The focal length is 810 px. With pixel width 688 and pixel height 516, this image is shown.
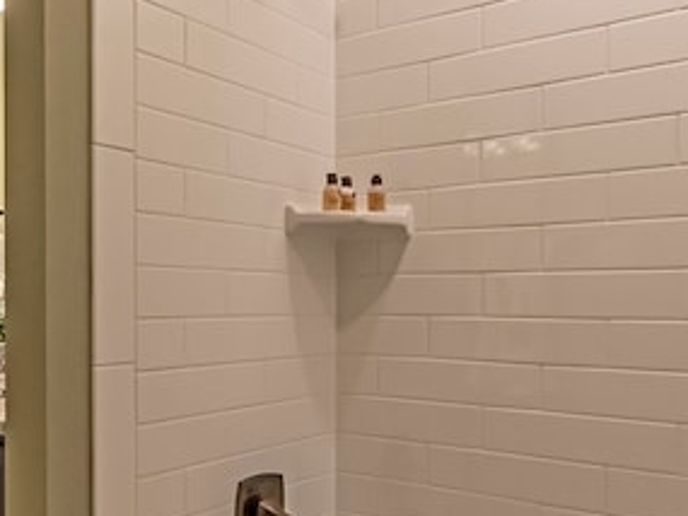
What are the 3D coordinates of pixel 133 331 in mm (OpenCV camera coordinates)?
(-341, 119, 1270)

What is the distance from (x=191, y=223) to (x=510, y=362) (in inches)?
26.7

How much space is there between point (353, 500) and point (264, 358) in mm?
430

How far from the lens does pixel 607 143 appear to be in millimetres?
1538

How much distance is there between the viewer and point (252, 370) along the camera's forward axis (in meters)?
1.55

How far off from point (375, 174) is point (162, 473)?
794mm

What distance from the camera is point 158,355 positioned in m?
1.32

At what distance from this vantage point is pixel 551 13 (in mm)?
1599

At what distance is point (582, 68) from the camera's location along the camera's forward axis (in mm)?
1566

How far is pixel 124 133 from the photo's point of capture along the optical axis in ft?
4.16

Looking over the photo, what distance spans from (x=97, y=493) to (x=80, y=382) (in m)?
0.17

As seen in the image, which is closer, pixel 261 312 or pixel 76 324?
pixel 76 324

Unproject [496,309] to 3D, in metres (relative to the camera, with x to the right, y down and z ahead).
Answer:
(0.29, 0.10, 1.63)

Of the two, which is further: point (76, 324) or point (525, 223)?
point (525, 223)

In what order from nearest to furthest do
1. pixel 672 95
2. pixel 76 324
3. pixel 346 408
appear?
pixel 76 324 < pixel 672 95 < pixel 346 408

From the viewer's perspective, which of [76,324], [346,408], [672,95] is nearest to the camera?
[76,324]

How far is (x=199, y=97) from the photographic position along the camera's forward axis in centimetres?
144

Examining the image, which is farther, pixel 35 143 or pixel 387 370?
pixel 387 370

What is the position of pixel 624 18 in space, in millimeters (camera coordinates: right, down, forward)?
(487, -422, 1537)

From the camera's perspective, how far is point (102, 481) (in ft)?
3.92

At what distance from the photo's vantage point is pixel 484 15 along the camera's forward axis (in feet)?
5.46

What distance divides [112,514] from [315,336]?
0.66m

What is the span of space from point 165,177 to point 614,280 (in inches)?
32.4
